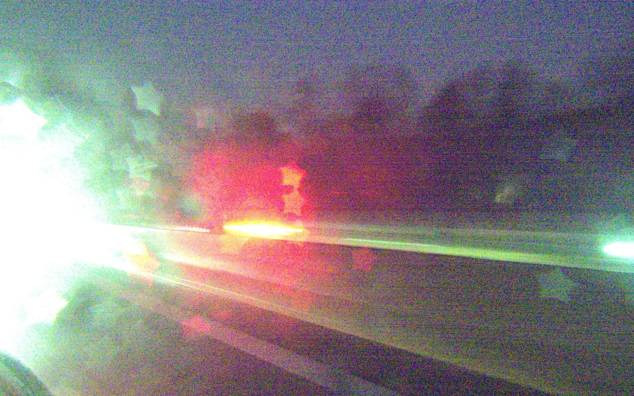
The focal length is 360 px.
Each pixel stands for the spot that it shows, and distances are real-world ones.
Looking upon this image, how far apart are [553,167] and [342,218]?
1733 centimetres

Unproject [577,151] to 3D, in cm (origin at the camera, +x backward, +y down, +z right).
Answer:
(-2663, -327, 1900)

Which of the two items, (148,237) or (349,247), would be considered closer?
(148,237)

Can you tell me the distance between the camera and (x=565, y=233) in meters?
21.8

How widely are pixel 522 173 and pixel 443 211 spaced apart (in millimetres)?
6447

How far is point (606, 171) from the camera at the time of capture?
84.9 ft

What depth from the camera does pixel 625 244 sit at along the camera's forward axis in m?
20.5

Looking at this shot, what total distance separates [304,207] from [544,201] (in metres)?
23.2

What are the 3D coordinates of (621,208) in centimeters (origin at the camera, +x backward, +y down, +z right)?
(-2326, 66, 1938)

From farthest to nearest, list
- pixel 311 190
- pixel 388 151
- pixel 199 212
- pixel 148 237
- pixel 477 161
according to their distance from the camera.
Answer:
pixel 199 212, pixel 388 151, pixel 311 190, pixel 477 161, pixel 148 237

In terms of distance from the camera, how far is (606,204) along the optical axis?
78.9 feet

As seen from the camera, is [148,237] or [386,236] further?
[386,236]

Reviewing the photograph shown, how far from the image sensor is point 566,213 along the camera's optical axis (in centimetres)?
2473

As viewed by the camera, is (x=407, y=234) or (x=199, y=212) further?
(x=199, y=212)

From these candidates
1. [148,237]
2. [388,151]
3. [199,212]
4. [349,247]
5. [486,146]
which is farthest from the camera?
[199,212]

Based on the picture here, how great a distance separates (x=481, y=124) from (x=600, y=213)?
530 inches

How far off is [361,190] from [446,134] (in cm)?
994

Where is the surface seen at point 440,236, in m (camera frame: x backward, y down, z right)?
(-27.99, 2.89, 9.50)

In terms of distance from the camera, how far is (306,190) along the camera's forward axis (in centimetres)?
4220

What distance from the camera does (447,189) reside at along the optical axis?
3179cm

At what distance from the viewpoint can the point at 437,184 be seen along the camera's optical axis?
3209 centimetres

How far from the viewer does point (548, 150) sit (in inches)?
1210

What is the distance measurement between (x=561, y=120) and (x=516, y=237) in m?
18.7
